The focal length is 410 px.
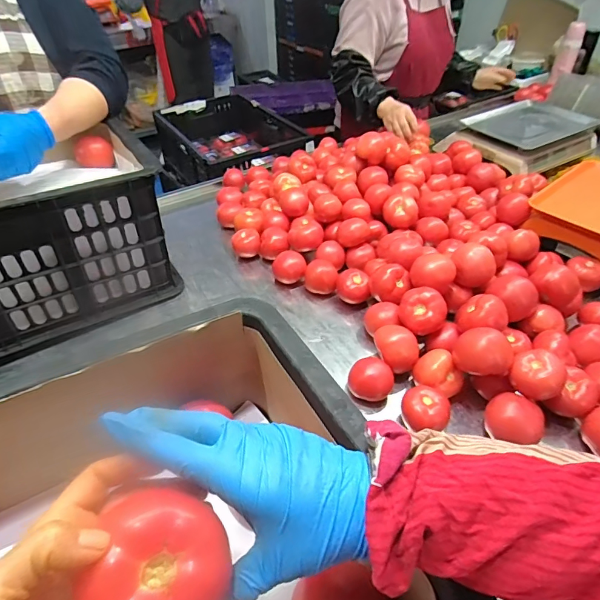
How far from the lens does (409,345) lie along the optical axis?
2.100ft

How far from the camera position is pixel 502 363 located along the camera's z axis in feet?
1.891

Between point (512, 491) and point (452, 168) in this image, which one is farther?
point (452, 168)

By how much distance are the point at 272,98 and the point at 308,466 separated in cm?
210.1

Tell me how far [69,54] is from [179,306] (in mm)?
518

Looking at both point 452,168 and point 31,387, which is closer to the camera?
point 31,387

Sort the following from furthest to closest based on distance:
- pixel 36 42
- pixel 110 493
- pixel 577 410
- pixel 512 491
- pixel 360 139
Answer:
1. pixel 360 139
2. pixel 36 42
3. pixel 577 410
4. pixel 110 493
5. pixel 512 491

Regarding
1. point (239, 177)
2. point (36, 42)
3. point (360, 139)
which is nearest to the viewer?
point (36, 42)

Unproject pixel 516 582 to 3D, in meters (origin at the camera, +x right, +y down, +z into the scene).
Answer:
(0.115, 0.150, 0.219)

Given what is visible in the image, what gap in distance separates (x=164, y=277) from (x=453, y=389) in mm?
543

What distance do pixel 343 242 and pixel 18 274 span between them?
1.884 ft

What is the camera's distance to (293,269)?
80.6cm

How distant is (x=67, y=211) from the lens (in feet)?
2.067

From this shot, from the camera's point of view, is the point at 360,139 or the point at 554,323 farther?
the point at 360,139

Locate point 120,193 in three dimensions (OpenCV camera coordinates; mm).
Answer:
(-284, -169, 651)

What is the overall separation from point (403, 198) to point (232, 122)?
1134 mm

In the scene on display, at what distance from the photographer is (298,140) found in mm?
1364

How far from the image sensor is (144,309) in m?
0.802

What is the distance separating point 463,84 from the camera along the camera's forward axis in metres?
1.568

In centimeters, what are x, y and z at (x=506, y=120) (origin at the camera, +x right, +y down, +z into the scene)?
(72.7, -63.1, 144.7)

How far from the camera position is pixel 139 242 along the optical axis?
714mm

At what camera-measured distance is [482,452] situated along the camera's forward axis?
0.846 ft

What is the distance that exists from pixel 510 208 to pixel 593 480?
2.493 ft
